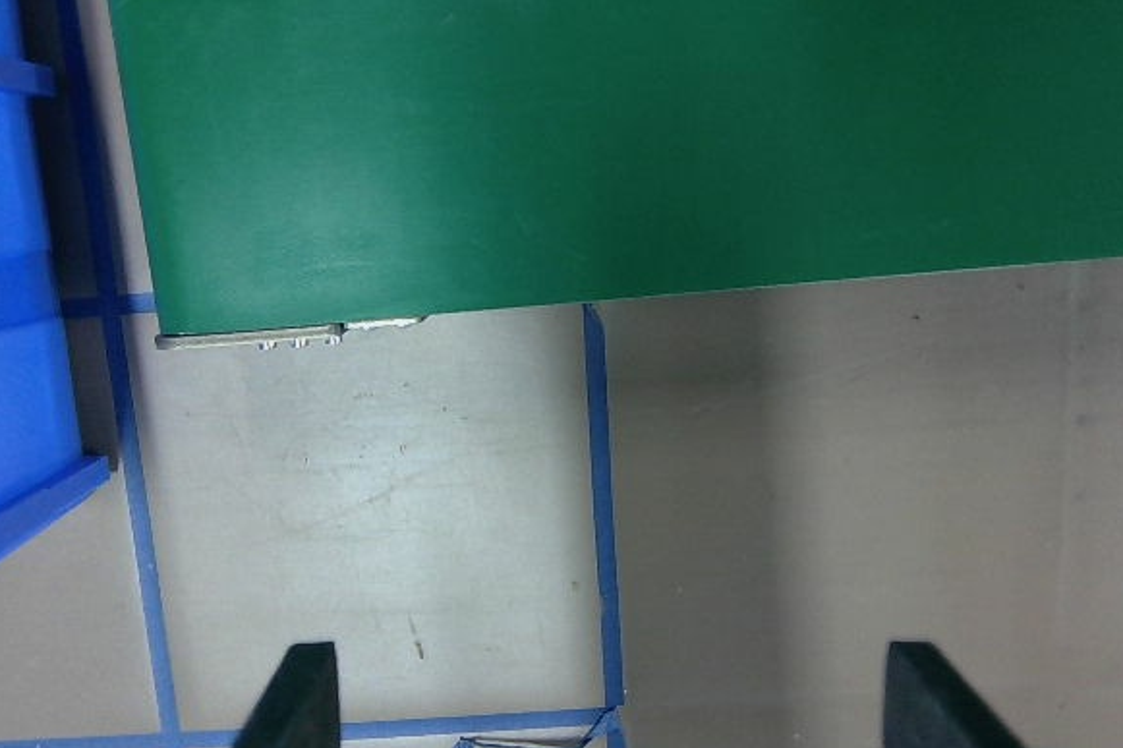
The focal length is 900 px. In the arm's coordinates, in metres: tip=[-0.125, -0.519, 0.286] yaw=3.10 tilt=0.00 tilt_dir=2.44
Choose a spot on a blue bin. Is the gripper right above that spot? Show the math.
Blue bin: at (6, 464)
Where the gripper would land: (577, 385)
Gap right in the image ~ -0.248 m
Gap up in the image ~ -0.017 m
Image right, in the arm's axes = (cos(yaw), sin(yaw)) = (cos(3.10), sin(3.10)) = (-0.999, 0.042)
Image up, in the arm's axes = (-sin(yaw), cos(yaw)) = (-0.042, -0.999)
Move = gap right * image right + gap up * image up = -0.248 * (-0.999, 0.042) + (-0.017) * (-0.042, -0.999) = (0.248, 0.007) m
Goal = tip + move = (-0.125, -0.519) + (0.248, 0.007) = (0.123, -0.512) m
Distance to move = sqrt(0.248**2 + 0.007**2) = 0.248 m
Lined up (within 0.02 m)? 0.248 >= 0.02, so no
